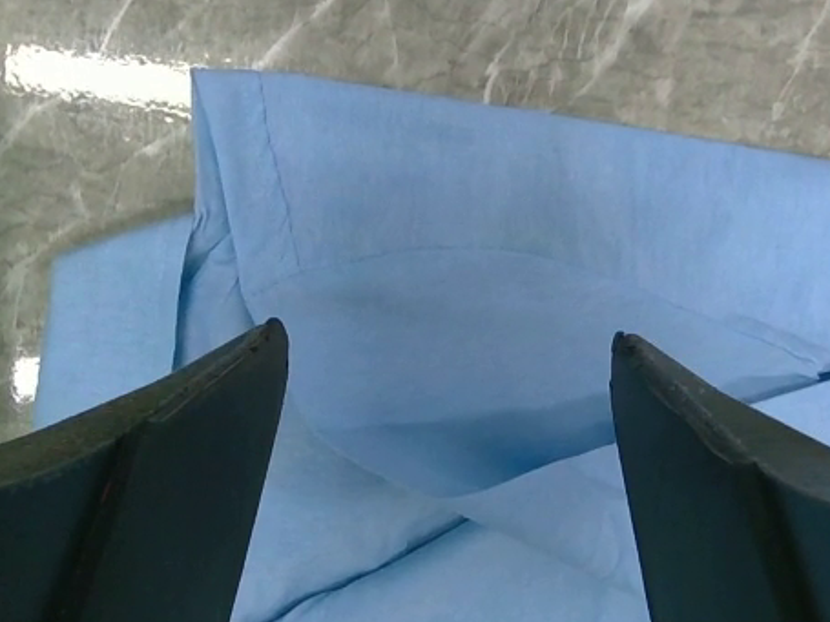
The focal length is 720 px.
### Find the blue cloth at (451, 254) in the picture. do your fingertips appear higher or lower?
lower

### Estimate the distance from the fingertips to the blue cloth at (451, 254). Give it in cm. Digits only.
11.4

